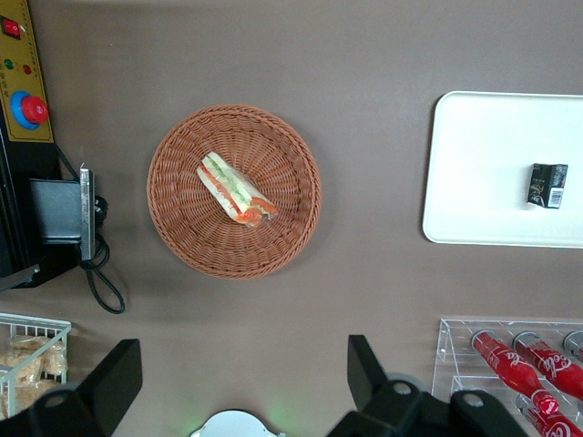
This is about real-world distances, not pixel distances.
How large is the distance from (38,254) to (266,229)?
1.235ft

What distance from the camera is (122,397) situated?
0.474 ft

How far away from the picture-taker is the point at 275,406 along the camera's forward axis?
735mm

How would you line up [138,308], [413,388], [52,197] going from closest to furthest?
[413,388], [52,197], [138,308]

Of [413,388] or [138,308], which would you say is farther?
[138,308]

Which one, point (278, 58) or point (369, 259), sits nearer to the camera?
point (278, 58)

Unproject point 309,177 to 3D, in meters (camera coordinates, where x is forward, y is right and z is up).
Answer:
(0.589, 0.025, 0.077)

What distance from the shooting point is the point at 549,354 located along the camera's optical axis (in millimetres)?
621

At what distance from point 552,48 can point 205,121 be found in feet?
1.928

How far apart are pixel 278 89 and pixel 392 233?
329 millimetres

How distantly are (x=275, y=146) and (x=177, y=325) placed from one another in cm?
40.3

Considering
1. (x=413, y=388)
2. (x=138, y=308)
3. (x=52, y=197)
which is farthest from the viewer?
(x=138, y=308)

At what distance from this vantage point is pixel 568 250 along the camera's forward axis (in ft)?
2.147

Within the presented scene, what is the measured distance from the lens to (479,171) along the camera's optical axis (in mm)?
626

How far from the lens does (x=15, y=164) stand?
532 millimetres

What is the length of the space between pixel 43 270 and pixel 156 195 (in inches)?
8.75

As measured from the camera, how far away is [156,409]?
29.26 inches

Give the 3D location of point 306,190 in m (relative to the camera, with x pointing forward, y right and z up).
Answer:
(0.609, 0.021, 0.056)

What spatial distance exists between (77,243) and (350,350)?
606 mm

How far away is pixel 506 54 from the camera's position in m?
0.588

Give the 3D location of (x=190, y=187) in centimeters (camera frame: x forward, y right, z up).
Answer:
(63.3, -18.5, 6.5)

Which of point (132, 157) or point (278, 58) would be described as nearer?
point (278, 58)

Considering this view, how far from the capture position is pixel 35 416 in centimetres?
10.2
